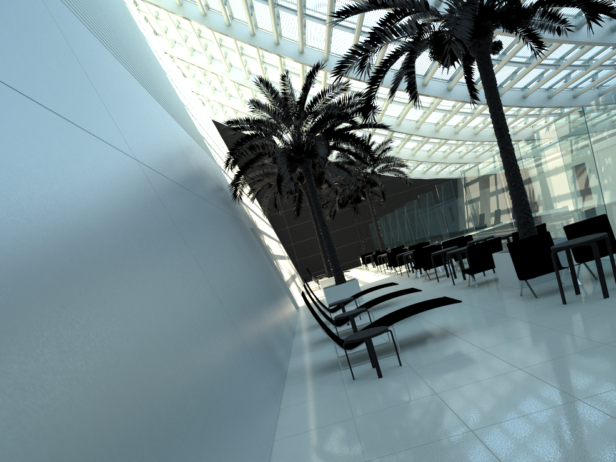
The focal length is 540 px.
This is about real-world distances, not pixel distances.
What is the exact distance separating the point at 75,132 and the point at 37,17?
186 cm

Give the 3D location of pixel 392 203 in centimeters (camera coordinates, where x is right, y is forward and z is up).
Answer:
(609, 4060, 189)

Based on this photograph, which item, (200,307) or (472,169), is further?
(472,169)

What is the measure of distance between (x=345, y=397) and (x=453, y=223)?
13185 millimetres

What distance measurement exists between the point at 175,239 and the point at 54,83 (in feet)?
6.01

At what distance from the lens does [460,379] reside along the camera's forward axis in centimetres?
521

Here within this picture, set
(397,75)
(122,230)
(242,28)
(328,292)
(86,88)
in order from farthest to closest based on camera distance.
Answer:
(242,28)
(328,292)
(397,75)
(86,88)
(122,230)

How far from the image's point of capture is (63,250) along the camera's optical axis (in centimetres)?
303

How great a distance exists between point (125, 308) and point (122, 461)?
4.27 ft

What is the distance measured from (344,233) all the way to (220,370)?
36.0 meters

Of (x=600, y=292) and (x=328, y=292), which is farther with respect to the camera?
(x=328, y=292)

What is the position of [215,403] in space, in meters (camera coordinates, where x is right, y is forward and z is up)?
(-0.70, 3.97, -1.30)

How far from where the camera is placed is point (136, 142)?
7.08 meters

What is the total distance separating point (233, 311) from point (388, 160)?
2446cm

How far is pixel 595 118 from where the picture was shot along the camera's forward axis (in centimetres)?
935

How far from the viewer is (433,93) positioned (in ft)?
72.1

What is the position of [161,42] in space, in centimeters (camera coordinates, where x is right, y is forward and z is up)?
(-703, 2827, 887)

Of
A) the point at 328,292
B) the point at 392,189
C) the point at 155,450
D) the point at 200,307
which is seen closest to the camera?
the point at 155,450

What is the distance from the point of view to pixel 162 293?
4339 mm

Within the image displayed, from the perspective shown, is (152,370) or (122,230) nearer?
(152,370)

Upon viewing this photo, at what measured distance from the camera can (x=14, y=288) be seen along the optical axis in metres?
2.31

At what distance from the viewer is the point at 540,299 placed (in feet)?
26.3

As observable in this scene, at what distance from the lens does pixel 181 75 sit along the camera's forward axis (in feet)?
105
